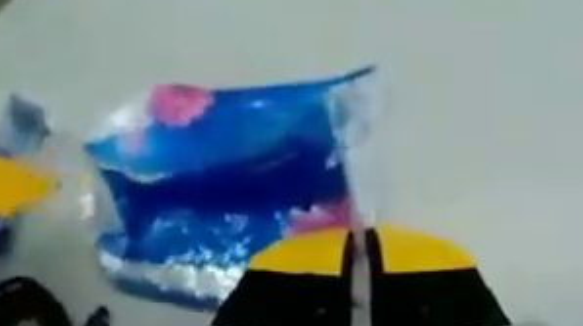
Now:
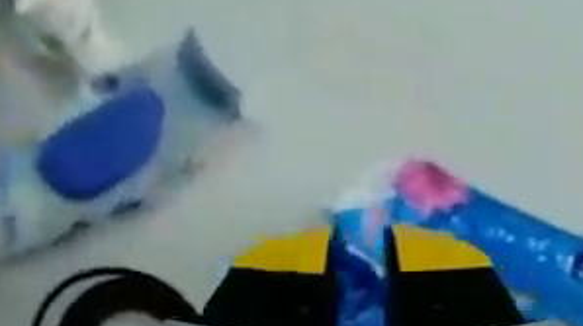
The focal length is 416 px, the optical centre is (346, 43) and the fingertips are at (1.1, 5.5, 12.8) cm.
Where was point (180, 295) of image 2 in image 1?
[51, 294]
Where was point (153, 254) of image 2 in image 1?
[28, 265]
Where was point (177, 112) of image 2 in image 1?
[17, 153]
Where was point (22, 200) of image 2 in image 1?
out of view
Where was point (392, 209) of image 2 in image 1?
[153, 134]
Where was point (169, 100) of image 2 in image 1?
[11, 148]
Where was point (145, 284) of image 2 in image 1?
[29, 289]
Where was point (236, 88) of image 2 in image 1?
[42, 107]
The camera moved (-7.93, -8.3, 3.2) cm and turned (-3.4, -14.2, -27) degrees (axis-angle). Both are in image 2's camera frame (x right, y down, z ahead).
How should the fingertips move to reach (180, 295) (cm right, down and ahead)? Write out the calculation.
In image 1: (51, 294)
Lens distortion: too large to triangulate
Depth by eye ~ 15.5 cm
Right of the camera ~ -7.7 cm
Down from the camera ~ 11.7 cm
From the fingertips = (right, down, depth) - fingertips = (-7.7, 11.7, 15.5) - (1.1, 5.5, 12.8) = (-8.8, 6.2, 2.7) cm
Between the fingers? no
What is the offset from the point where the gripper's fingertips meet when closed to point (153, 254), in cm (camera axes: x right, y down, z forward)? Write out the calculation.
In image 1: (28, 265)
Lens distortion: too large to triangulate
Depth by eye ~ 18.5 cm
Right of the camera ~ -10.4 cm
Down from the camera ~ 11.4 cm
From the fingertips = (right, down, depth) - fingertips = (-10.4, 11.4, 18.5) - (1.1, 5.5, 12.8) = (-11.5, 5.9, 5.7) cm
Between the fingers? no
